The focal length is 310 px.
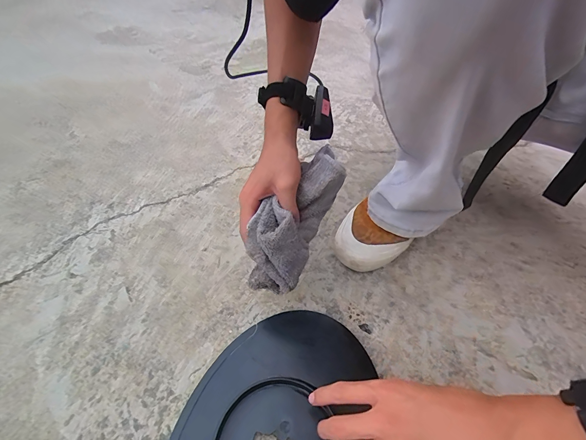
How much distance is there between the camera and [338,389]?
11.46 inches

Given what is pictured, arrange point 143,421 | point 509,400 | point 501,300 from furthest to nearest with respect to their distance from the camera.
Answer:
point 501,300
point 143,421
point 509,400

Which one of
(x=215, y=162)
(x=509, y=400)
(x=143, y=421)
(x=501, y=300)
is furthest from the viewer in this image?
(x=215, y=162)

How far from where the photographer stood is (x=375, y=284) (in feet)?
1.50

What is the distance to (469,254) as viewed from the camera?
49.0 centimetres

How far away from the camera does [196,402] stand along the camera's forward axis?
344 millimetres

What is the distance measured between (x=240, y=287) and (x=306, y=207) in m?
0.17

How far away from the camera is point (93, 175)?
2.198 ft

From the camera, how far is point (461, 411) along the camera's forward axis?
0.784 ft

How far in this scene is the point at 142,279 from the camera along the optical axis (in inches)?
18.98

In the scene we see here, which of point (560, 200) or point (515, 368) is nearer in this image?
point (515, 368)

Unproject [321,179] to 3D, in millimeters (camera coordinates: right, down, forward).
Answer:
(35, -49, 377)

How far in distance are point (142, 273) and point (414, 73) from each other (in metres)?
0.46

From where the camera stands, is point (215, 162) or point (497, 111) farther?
point (215, 162)

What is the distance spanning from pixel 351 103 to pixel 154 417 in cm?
80.9

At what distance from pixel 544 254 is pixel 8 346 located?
0.79 metres

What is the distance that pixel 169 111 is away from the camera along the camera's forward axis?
843mm

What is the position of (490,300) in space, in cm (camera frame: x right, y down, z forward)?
(27.8, 11.4, 43.2)

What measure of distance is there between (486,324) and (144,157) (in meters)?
0.73

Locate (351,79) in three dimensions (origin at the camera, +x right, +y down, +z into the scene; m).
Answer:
(0.183, -0.438, 0.963)

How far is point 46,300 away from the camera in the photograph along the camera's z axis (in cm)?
46.2

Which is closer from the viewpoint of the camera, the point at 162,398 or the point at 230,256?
the point at 162,398

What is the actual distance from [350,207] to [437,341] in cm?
26.9
